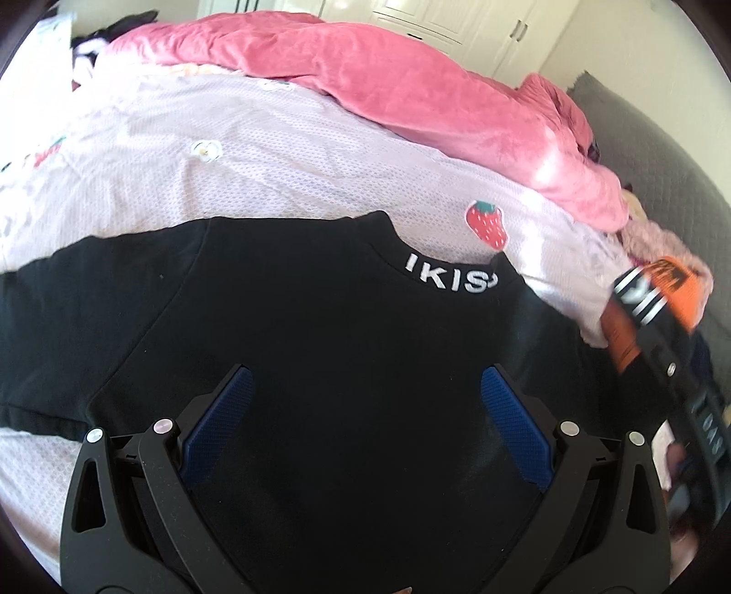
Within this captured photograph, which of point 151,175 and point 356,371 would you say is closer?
point 356,371

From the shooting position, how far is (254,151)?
9.44 inches

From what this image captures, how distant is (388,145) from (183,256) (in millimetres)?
270

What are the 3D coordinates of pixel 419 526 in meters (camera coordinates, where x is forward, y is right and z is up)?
(0.116, 0.031, -0.134)

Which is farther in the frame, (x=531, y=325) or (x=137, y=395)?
(x=531, y=325)

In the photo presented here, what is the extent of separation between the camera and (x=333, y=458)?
0.126m

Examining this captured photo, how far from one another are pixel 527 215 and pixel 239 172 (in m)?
0.364

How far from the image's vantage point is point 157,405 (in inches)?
4.07

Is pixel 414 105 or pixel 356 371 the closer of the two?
pixel 356 371

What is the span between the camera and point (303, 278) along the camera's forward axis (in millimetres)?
175

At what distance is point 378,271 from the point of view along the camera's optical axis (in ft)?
0.657

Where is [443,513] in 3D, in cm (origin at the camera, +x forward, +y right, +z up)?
(12.3, 4.6, -13.1)

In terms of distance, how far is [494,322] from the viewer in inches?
8.44

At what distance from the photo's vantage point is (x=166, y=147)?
20.4 centimetres

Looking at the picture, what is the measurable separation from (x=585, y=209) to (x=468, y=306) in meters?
0.438

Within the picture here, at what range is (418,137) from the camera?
0.343 m

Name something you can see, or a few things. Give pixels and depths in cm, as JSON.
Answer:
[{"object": "pink duvet", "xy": [411, 87], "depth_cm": 32.5}, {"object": "bed", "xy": [283, 151], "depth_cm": 25.3}]

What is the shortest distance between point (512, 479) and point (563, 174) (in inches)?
17.52
